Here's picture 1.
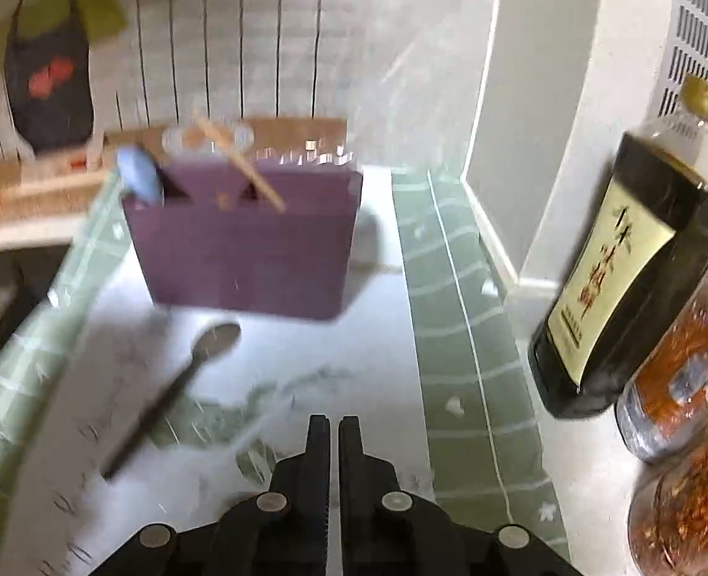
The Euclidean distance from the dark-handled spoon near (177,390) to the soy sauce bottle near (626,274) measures 32cm.
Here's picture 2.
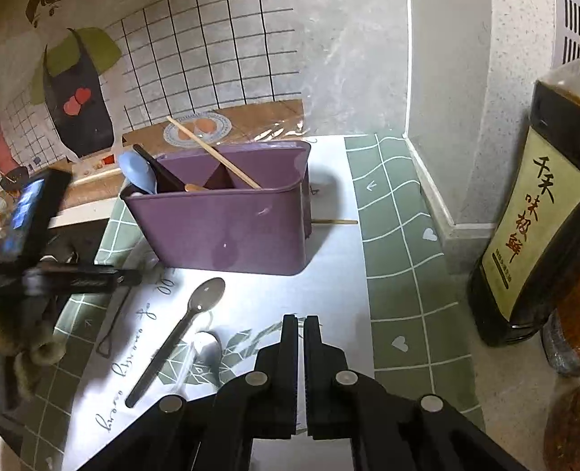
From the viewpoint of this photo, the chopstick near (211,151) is 27cm away.
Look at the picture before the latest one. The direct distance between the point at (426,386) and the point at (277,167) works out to 22cm.
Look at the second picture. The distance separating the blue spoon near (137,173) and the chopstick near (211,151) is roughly 9cm.
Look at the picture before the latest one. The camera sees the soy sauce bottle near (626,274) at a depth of 19cm.
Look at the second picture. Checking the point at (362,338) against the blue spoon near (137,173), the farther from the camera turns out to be the blue spoon near (137,173).
